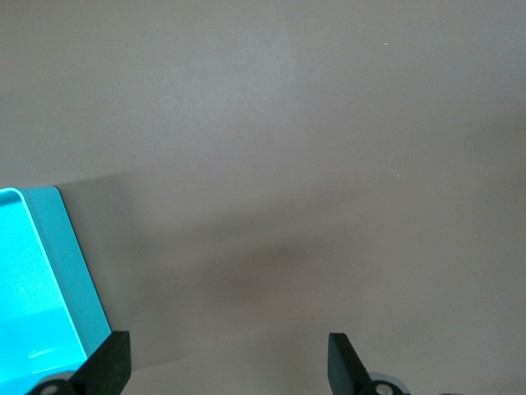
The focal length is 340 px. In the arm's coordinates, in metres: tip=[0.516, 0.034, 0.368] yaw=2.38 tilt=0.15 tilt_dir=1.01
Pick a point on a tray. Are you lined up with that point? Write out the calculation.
Tray: at (67, 260)
Where the gripper would land: (237, 196)
Offset right in the picture ≈ -0.247 m
Offset up in the picture ≈ -0.075 m
Picture right, in the arm's axes = (cos(yaw), sin(yaw)) = (cos(2.38), sin(2.38)) = (-0.724, 0.690)
Picture up, in the arm's axes = (-sin(yaw), cos(yaw)) = (-0.690, -0.724)
Move = offset right × picture right + offset up × picture up = -0.247 × (-0.724, 0.690) + (-0.075) × (-0.690, -0.724) = (0.231, -0.116) m
Target = tip + move = (0.516, 0.034) + (0.231, -0.116) = (0.747, -0.082) m
Distance to move = √(0.231² + (-0.116)²) = 0.258 m
Lined up (within 0.02 m)? 0.258 ≥ 0.02, so no
